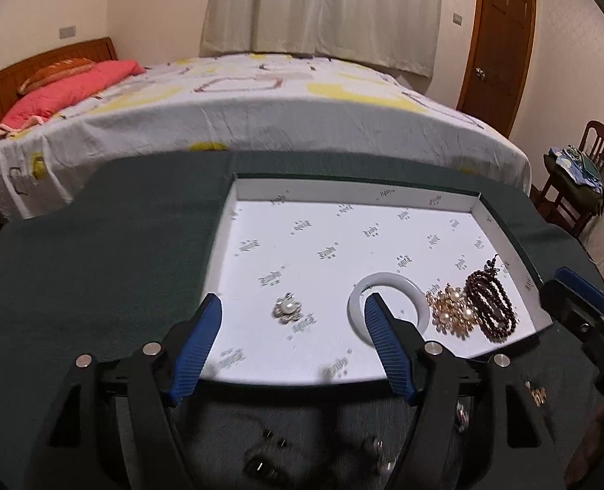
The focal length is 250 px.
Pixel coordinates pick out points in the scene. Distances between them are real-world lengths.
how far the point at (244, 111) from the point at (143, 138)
22.2 centimetres
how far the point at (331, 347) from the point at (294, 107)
40.7 centimetres
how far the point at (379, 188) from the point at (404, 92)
60.4 centimetres
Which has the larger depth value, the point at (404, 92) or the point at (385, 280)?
the point at (404, 92)
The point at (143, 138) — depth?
41.5 centimetres
